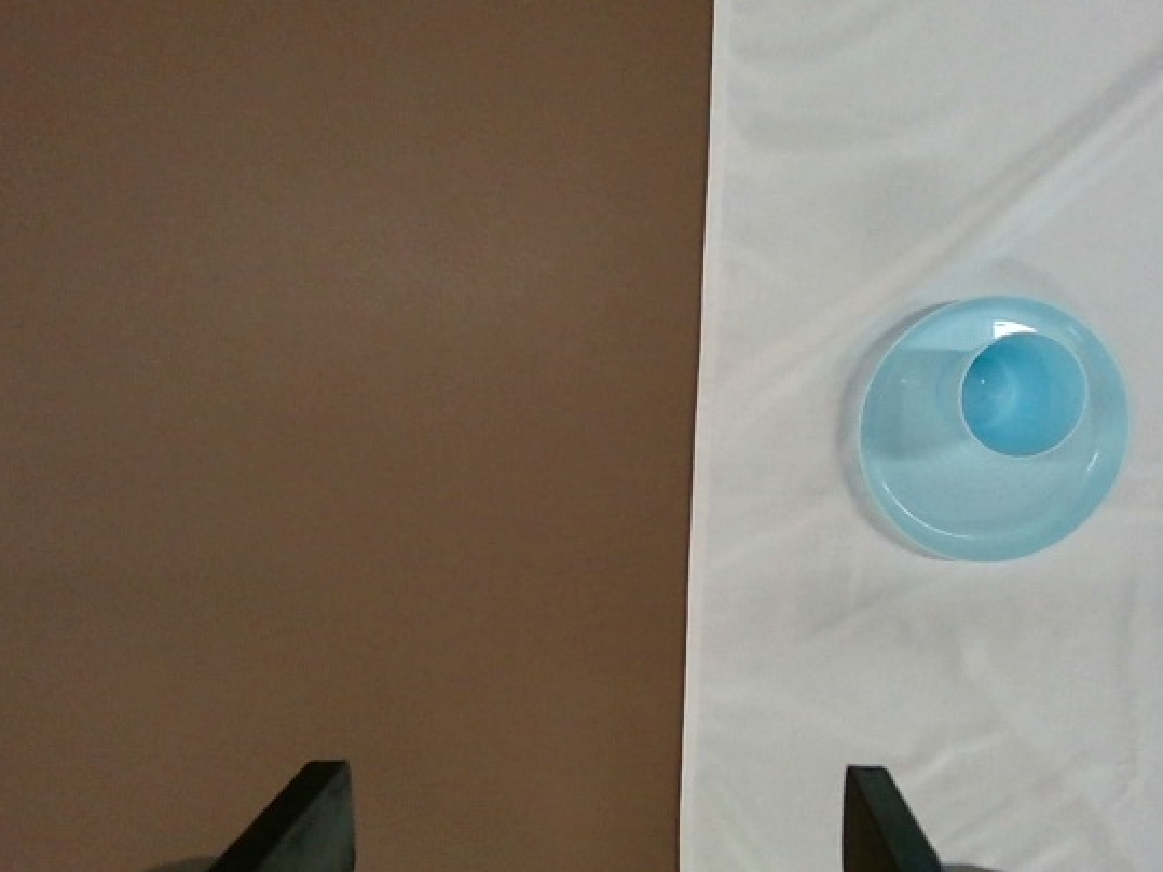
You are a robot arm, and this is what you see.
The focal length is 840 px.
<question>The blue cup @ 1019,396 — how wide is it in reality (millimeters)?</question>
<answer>Just about 85 mm.</answer>
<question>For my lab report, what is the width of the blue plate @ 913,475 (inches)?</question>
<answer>About 7.8 in.</answer>
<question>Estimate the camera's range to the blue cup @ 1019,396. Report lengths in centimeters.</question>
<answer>Roughly 57.9 cm.</answer>
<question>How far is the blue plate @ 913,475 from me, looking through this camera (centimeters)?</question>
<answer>Estimated at 59.8 cm.</answer>
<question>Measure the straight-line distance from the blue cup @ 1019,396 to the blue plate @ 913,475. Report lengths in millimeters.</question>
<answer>approx 90 mm</answer>
